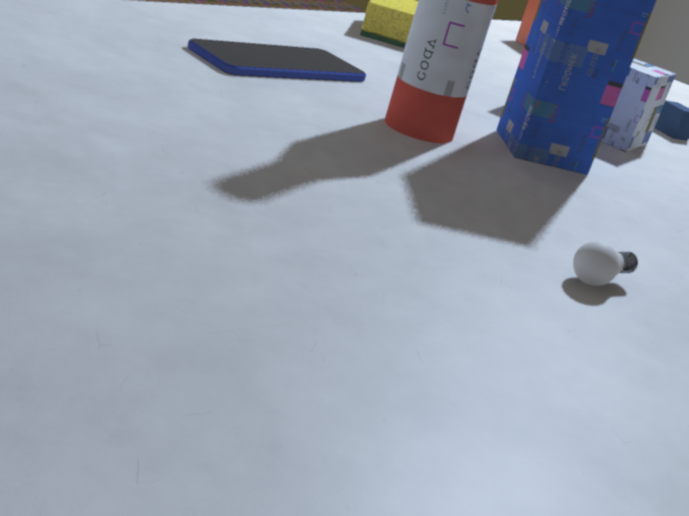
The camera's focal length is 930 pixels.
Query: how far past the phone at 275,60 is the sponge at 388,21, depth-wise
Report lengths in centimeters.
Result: 23.2 cm.
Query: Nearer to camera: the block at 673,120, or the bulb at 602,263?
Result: The bulb.
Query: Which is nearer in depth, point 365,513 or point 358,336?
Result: Point 365,513.
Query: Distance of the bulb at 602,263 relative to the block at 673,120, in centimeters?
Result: 52.4 cm.
